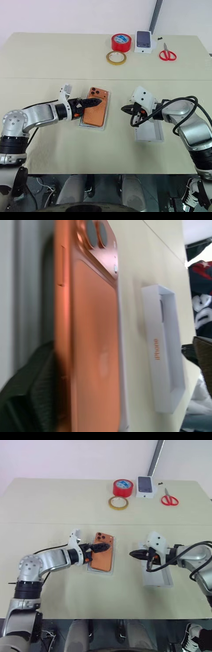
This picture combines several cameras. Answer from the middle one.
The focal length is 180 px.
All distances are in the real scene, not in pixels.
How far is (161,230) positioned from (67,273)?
0.417 metres

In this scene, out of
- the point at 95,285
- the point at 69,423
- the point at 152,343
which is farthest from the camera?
the point at 152,343

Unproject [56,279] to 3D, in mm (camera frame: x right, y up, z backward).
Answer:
(-23, 22, -85)

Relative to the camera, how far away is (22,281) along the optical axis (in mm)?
98

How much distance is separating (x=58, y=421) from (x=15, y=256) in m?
0.087

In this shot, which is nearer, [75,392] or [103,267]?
[75,392]

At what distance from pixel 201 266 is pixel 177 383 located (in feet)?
2.693

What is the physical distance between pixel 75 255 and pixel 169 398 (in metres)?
0.254

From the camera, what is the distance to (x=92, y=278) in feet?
0.354

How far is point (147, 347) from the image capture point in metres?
0.275

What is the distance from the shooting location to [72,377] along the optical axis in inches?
3.06

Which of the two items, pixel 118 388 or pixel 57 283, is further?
pixel 118 388

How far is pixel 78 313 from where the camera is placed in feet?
0.285

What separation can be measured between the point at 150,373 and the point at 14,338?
22.6cm

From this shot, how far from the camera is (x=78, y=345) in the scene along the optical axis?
8.3 centimetres

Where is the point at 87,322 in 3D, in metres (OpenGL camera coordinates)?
(-0.010, 0.002, -0.095)

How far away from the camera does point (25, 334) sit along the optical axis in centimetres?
9.6

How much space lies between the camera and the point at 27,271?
0.330 feet

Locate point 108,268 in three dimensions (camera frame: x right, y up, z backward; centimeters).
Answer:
(0.2, 4.4, -13.4)

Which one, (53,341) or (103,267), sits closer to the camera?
(53,341)

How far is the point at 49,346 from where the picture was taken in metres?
0.078

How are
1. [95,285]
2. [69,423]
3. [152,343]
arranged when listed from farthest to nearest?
[152,343], [95,285], [69,423]

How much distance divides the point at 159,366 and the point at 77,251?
22.2cm
